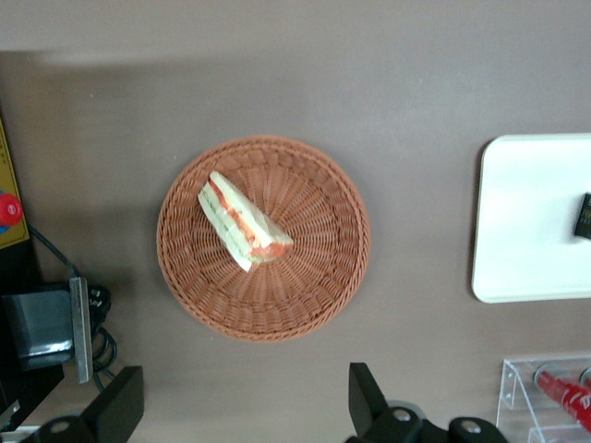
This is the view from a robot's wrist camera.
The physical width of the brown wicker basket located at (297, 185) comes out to 11.5 inches.
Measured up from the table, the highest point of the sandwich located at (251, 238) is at 4.0 inches.
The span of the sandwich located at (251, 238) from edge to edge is 2.5 inches.
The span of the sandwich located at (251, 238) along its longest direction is 5.4 inches.
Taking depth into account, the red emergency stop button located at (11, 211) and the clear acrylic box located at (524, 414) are 33.7 inches apart.
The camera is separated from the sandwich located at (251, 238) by 17.6 inches.
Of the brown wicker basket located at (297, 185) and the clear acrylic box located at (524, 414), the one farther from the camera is the clear acrylic box.
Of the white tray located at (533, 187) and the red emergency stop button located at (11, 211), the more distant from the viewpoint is the white tray.
